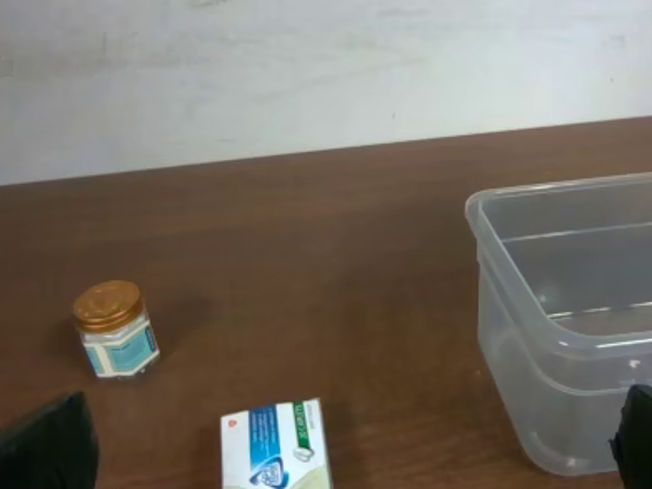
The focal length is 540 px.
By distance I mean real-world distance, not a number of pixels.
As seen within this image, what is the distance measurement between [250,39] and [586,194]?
0.402 metres

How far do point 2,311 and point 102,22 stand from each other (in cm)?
30.2

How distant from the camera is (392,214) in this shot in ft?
1.612

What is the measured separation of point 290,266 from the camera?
1.431ft

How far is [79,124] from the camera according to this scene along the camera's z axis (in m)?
0.600

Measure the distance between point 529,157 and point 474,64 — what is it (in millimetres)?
127

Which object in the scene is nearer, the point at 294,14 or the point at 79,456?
the point at 79,456

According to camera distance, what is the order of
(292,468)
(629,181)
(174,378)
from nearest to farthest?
(292,468) < (629,181) < (174,378)

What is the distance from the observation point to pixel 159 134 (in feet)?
2.010

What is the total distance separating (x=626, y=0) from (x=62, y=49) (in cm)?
61.2

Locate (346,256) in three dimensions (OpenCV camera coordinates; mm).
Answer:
(17, 9, 440)

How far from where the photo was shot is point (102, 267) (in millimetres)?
460

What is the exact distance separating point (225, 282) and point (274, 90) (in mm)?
262

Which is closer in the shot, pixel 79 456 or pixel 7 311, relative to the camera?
pixel 79 456

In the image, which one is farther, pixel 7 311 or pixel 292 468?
pixel 7 311

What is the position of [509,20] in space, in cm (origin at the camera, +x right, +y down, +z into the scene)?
(20.4, -24.8, 57.9)

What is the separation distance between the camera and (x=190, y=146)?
62.2 cm

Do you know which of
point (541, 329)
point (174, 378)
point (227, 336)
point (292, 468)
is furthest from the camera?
point (227, 336)

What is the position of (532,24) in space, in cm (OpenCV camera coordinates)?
(23.1, -24.6, 58.2)

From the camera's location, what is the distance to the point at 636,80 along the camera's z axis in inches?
24.58

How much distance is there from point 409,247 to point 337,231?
6.7 cm

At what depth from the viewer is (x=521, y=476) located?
26.4 centimetres

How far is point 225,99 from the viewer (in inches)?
23.56
